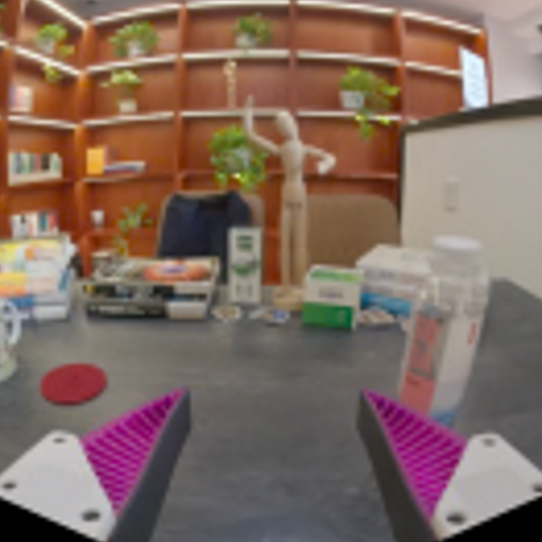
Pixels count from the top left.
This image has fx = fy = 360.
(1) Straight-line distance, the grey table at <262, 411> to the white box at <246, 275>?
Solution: 0.30 m
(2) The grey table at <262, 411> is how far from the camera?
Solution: 0.36 m
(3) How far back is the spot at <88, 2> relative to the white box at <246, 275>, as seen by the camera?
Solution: 1.28 m
